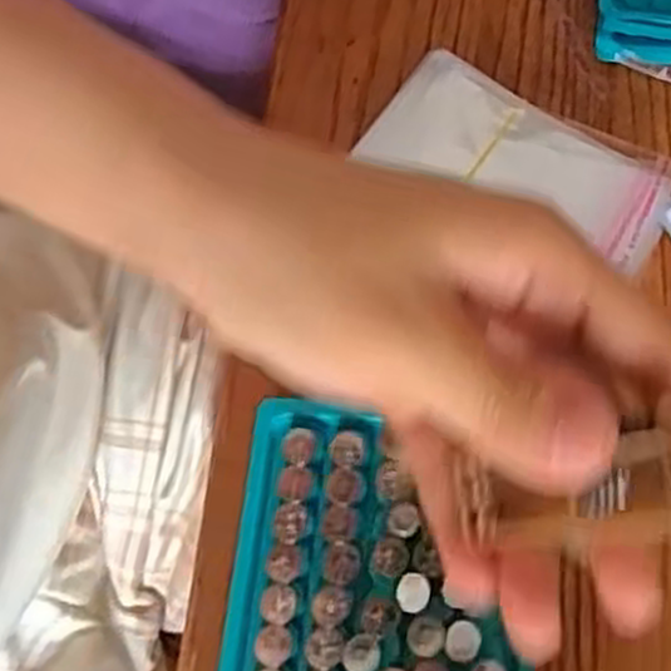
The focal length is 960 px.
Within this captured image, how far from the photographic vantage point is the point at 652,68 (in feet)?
1.151

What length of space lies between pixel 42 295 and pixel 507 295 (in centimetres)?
21.2

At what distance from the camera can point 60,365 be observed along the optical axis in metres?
0.356

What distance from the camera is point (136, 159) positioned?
0.213 metres

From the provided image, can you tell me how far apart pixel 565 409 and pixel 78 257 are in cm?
23.0

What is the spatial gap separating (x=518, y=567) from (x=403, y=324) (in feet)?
0.182

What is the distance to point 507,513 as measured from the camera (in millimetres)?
202

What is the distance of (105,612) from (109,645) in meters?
0.012

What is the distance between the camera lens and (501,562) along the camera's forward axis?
201 mm

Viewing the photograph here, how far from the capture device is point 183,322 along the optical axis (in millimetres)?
377

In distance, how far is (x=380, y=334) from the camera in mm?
184

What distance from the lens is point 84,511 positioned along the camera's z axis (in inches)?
15.39

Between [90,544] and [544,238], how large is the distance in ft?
0.851

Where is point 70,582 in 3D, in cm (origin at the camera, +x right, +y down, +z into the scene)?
(-9.0, 8.3, 38.8)

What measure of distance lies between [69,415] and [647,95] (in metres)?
0.240

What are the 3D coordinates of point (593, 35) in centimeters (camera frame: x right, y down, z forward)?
(10.1, -11.7, 35.3)

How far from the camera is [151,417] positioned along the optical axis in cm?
37.6

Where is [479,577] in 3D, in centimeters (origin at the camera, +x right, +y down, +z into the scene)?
(3.0, 4.7, 20.4)
